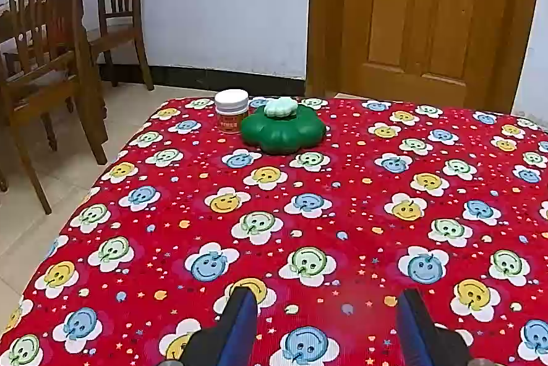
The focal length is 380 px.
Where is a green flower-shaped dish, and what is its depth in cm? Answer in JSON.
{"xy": [296, 131], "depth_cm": 40.4}
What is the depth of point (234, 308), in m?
0.105
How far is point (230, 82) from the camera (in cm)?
191.6
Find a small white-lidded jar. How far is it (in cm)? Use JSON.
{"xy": [231, 101], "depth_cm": 41.7}
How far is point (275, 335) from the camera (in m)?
0.225
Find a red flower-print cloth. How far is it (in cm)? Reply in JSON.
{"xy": [464, 207], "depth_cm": 34.0}
